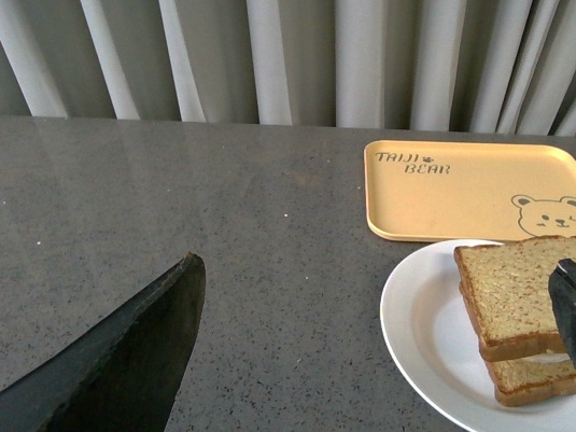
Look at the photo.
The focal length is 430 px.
fingertips to the plate at pixel (430, 337) along approach axis (mm) = 176
fingertips to the top slice along approach axis (mm) = 188
the plate at pixel (430, 337) lateral offset from the gripper axis (mm) = right by 73
shift to point the jaws at the top slice (mm) = right by 131 and down by 178
